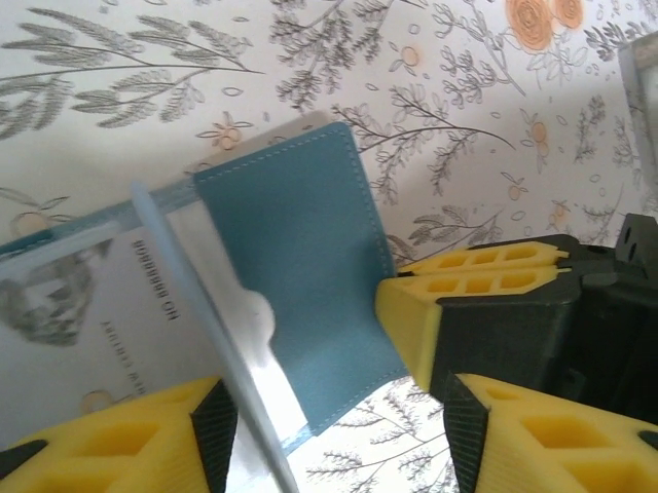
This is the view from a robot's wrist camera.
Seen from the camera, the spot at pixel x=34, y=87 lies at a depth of 4.5 inches.
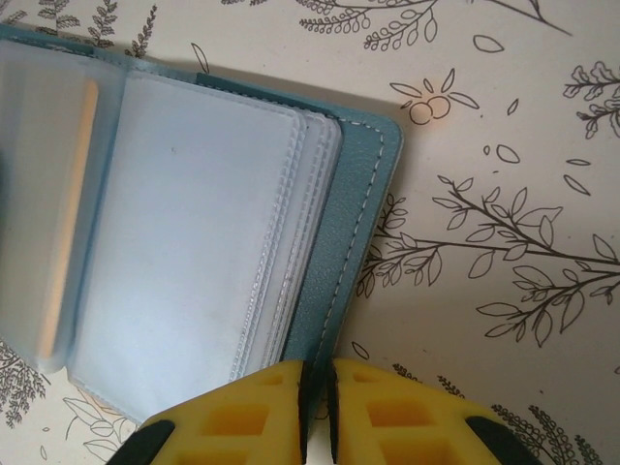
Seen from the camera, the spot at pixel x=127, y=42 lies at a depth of 4.6 inches.
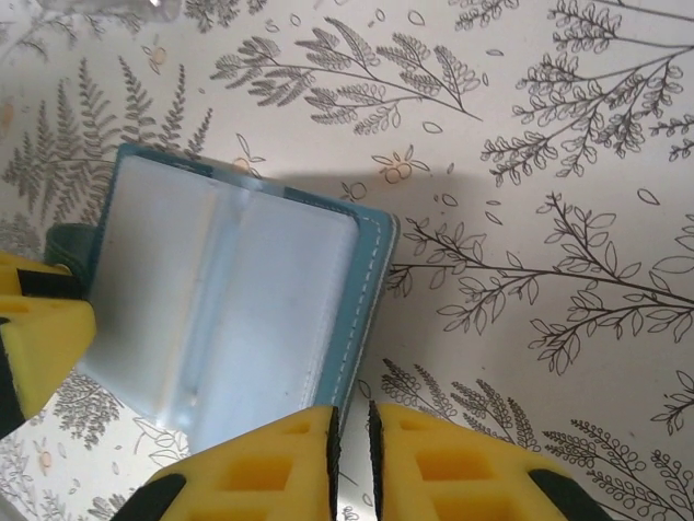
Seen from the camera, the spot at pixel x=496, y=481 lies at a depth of 2.4 inches.
